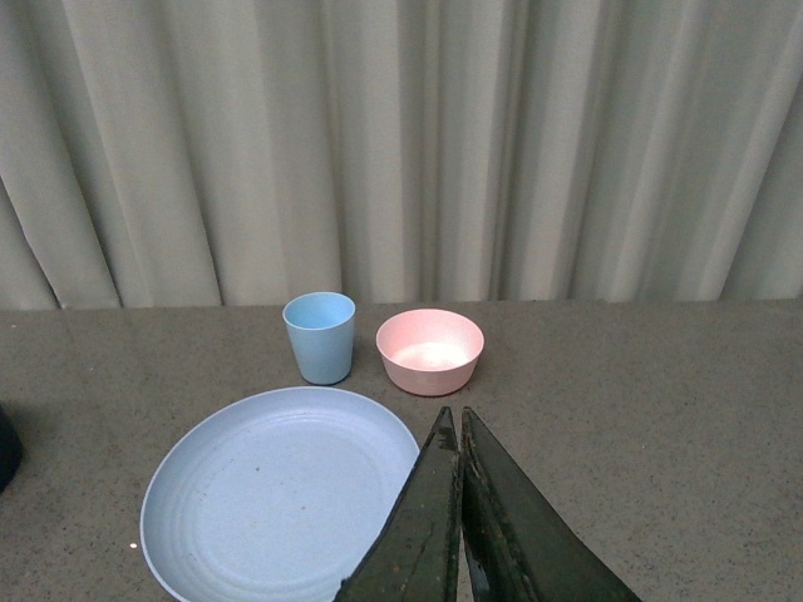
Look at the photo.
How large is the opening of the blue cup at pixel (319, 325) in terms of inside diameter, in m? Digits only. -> 0.072
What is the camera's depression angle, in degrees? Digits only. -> 29
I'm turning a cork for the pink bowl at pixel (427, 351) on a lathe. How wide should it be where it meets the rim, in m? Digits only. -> 0.114
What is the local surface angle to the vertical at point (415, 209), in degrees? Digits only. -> 0
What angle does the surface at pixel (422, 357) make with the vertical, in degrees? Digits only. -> 77
